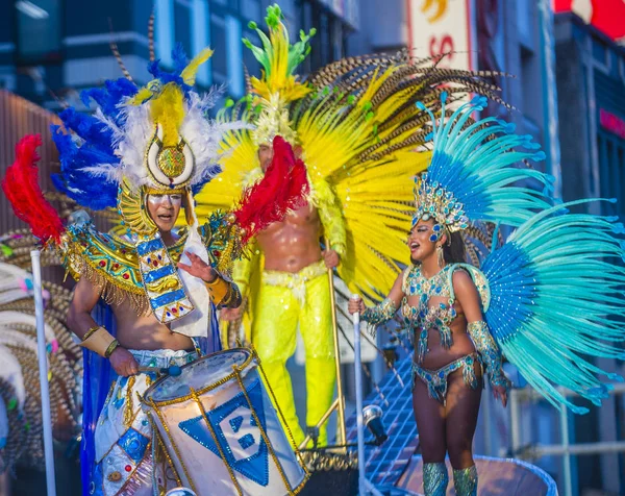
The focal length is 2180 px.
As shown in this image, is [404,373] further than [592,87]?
No

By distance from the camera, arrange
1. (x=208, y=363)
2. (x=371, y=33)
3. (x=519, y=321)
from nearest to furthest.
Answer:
1. (x=208, y=363)
2. (x=519, y=321)
3. (x=371, y=33)

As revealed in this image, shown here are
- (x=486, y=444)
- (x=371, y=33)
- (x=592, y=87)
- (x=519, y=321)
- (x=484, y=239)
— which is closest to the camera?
(x=519, y=321)

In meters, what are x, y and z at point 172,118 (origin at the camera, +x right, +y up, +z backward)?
(-0.61, 0.56, -9.41)

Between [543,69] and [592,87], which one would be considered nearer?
[543,69]

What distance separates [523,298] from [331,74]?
321cm

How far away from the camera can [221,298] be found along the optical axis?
9.34 metres

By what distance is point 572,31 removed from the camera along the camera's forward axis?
1753 inches

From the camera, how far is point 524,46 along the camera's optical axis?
36.9m

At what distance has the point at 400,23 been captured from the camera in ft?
100

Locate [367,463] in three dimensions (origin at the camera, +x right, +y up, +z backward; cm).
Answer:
(32, -127, -1284)

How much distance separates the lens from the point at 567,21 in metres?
44.2

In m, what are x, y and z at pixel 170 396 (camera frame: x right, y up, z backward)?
(-0.54, -0.56, -8.28)

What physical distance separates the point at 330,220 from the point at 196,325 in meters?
4.03

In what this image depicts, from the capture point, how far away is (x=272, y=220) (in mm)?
9703

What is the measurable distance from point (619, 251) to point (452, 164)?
0.98 meters

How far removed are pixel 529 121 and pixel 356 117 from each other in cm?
2510

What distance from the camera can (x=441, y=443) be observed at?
33.8ft

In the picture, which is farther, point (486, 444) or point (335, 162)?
point (486, 444)

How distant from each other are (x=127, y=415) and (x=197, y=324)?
65cm

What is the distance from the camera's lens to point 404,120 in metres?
13.3

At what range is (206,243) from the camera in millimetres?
9531

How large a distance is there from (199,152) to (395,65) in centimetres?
406
